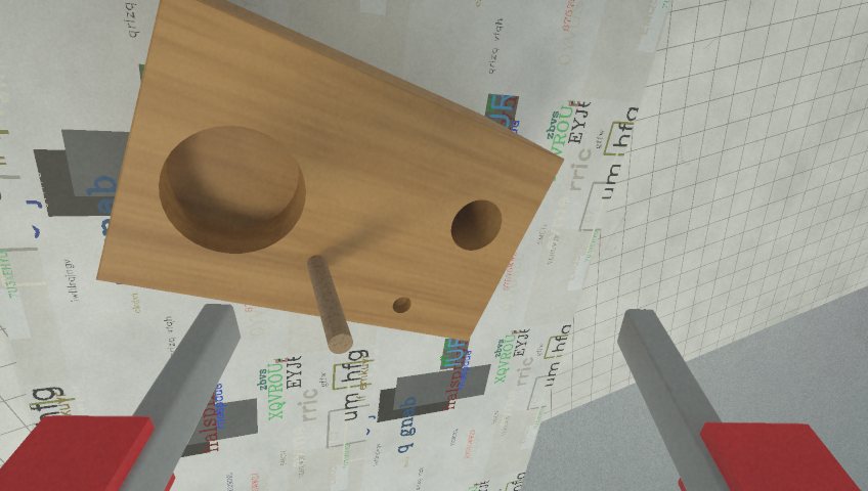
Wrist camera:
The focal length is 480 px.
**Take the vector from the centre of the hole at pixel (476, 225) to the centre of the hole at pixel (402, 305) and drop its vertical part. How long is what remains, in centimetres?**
4.2

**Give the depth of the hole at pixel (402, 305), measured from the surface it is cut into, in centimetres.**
0.5

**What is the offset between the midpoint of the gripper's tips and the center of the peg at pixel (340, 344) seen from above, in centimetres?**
2.6

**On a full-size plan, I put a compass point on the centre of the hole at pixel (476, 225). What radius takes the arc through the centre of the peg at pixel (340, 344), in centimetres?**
6.0

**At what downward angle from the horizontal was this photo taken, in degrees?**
55

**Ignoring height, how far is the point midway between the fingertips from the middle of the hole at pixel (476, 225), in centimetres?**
4.5

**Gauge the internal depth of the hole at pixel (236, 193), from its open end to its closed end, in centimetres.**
2.0

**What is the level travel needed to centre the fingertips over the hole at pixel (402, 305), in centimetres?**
4.5

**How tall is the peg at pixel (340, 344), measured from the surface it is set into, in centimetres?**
4.5

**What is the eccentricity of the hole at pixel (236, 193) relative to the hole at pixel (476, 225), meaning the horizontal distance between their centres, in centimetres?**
8.5

